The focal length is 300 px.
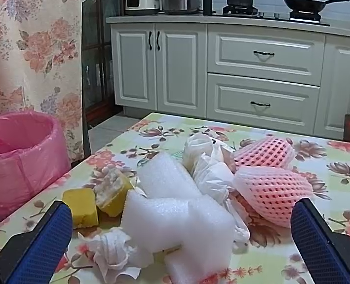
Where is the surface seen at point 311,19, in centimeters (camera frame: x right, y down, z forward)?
(89.5, -79.4, 173.3)

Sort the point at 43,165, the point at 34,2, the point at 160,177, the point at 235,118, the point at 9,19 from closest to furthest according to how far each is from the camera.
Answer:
the point at 160,177
the point at 43,165
the point at 9,19
the point at 34,2
the point at 235,118

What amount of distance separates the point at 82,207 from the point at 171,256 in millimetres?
143

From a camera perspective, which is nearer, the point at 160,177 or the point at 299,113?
the point at 160,177

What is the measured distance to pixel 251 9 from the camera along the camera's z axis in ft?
6.197

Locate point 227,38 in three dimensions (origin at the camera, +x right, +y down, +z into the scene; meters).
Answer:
(0.326, -0.647, 1.807)

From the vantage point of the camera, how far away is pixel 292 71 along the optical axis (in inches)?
67.47

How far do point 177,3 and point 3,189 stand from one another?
197.5 cm

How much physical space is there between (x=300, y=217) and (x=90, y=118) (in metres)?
2.311

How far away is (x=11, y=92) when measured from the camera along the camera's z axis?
26.02 inches

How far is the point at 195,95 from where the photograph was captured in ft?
6.777

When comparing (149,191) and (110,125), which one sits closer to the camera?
(149,191)

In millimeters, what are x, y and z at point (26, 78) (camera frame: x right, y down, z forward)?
(-388, -159, 716)

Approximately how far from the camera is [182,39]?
1937 millimetres

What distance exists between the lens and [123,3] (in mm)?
2458

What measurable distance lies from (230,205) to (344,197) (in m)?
0.205

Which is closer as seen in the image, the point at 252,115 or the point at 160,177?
the point at 160,177

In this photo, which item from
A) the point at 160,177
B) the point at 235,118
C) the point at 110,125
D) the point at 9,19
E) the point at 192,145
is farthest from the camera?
the point at 110,125

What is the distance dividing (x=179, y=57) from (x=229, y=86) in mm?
394

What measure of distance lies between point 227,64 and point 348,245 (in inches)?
74.22

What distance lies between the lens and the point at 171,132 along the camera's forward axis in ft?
2.240

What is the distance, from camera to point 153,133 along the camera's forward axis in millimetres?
685

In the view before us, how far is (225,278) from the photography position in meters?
0.321
